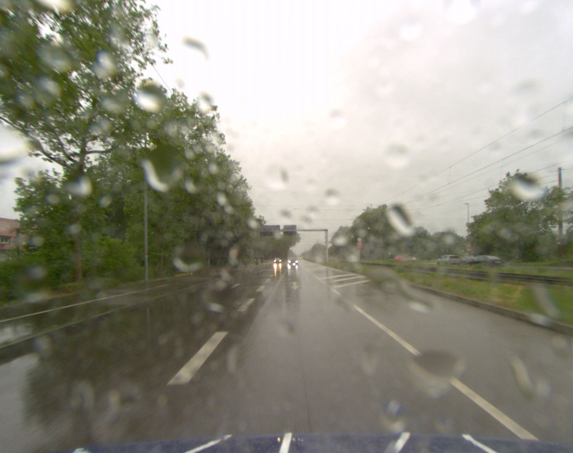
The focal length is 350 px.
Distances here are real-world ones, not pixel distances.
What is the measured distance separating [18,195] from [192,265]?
65.3 feet

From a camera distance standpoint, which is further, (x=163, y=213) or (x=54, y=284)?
(x=163, y=213)

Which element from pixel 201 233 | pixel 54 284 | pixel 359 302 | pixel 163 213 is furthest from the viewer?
pixel 201 233

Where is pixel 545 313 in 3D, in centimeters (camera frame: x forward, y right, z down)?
(710, 543, 184)

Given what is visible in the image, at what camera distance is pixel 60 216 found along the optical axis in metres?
17.2

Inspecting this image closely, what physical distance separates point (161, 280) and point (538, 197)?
48535mm

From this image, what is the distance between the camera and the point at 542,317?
6.92 m

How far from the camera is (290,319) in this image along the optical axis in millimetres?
8884

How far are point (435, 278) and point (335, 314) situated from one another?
349 inches

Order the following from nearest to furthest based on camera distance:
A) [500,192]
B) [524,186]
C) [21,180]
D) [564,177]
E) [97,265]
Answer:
[21,180], [97,265], [564,177], [524,186], [500,192]

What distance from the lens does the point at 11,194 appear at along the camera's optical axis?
14.8 metres

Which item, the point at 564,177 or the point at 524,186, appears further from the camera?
the point at 524,186

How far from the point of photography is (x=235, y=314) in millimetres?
10034

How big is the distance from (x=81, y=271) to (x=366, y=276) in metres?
17.2

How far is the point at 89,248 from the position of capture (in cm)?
1663

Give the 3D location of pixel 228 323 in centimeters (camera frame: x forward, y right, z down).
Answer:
(862, -147, 248)

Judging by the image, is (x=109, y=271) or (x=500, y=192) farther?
(x=500, y=192)

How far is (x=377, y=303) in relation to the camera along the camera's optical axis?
440 inches

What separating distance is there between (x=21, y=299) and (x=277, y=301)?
946 cm

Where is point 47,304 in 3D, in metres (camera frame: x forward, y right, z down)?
(12.42, -8.63, 2.83)

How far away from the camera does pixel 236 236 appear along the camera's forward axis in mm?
44516

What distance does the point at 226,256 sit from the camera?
50.5 meters

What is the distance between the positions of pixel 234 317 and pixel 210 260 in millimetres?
31289
